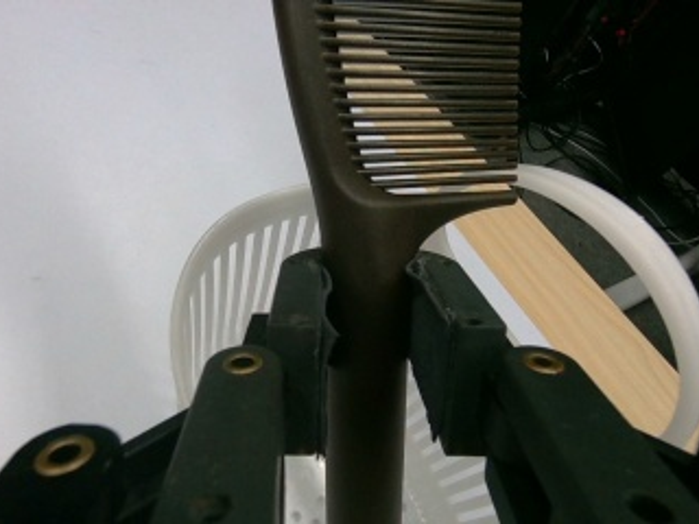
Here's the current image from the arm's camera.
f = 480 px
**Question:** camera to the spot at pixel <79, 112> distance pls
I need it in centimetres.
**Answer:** Estimated at 27 centimetres.

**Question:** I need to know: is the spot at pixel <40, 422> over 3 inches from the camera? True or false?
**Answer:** true

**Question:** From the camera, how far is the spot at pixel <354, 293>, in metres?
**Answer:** Around 0.09 metres.

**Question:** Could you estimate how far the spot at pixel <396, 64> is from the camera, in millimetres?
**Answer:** Roughly 88 millimetres from the viewpoint.

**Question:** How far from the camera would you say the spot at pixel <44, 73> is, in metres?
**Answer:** Estimated at 0.28 metres.

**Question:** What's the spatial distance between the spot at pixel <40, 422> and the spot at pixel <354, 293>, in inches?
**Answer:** It's about 6 inches.

